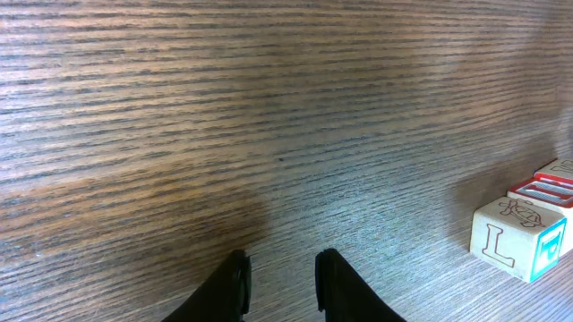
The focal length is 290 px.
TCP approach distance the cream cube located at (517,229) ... 4.4cm
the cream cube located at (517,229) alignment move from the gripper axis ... right: 11.7cm and down: 2.2cm
